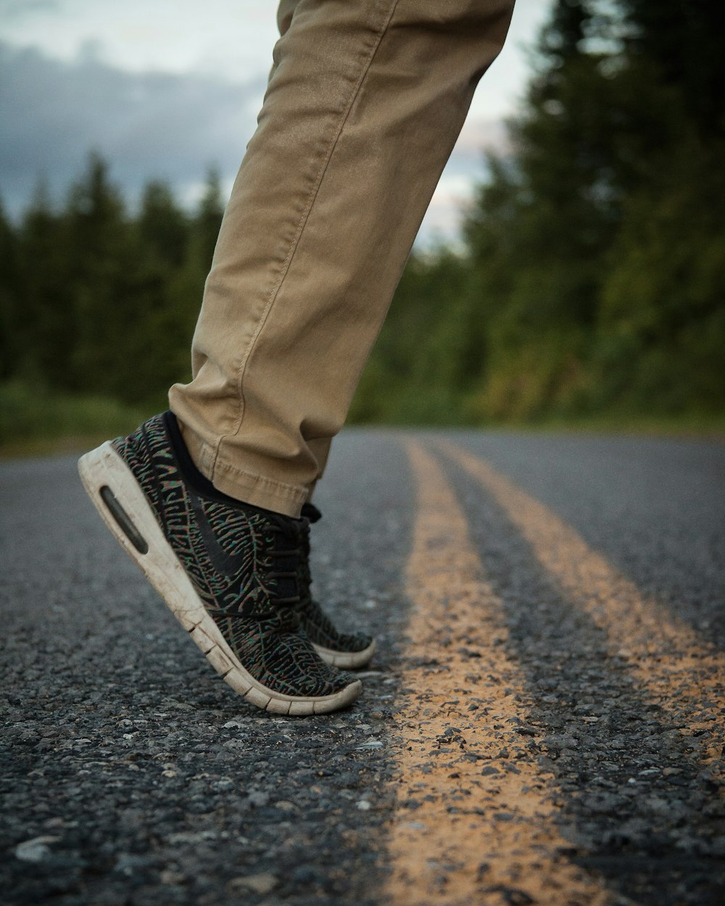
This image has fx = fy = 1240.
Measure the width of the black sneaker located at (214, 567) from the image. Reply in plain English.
roughly 119 millimeters
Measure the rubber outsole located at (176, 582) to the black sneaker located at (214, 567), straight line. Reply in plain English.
About 35 millimeters.
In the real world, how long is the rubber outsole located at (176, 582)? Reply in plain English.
That's around 273 millimeters.
